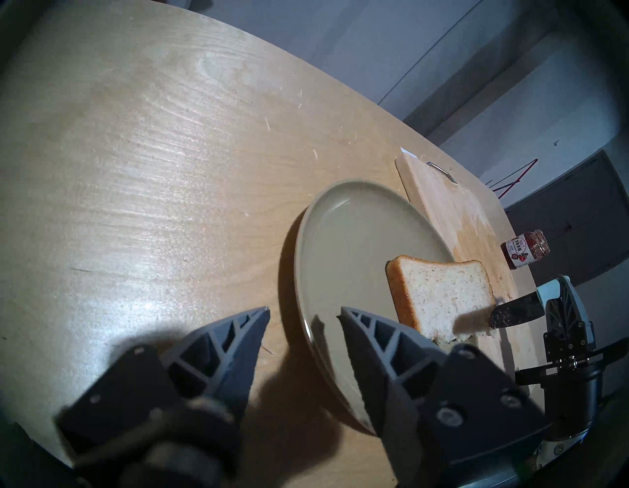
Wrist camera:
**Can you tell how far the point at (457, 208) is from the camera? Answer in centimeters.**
34.0 centimeters

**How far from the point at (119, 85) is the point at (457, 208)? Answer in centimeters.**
41.6 centimeters

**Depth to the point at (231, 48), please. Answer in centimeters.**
23.5 centimeters

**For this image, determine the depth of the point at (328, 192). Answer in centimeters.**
17.2 centimeters

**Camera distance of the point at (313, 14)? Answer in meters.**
1.167 meters

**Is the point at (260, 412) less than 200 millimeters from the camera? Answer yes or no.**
Yes

